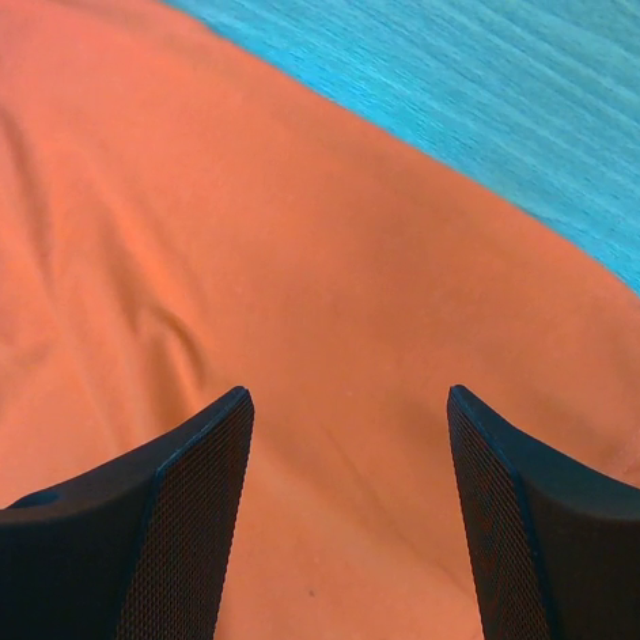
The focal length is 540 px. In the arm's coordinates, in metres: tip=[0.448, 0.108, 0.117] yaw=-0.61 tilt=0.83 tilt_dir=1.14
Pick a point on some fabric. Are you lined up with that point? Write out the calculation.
Fabric: at (169, 230)
Where the gripper would land if lowered straight down: (397, 360)
Offset right in the image ≈ -0.110 m
Offset up in the image ≈ 0.063 m
Image right, in the arm's axes = (cos(yaw), sin(yaw)) = (cos(-0.61), sin(-0.61)) = (0.820, -0.573)
Image up, in the arm's axes = (-sin(yaw), cos(yaw)) = (0.573, 0.820)
Move = offset right * image right + offset up * image up = -0.110 * (0.820, -0.573) + 0.063 * (0.573, 0.820) = (-0.054, 0.115) m
Target = tip + move = (0.448, 0.108) + (-0.054, 0.115) = (0.394, 0.223) m
Length of the move = sqrt((-0.054)^2 + 0.115^2) = 0.127 m
Lined up (within 0.02 m)? 0.127 >= 0.02, so no
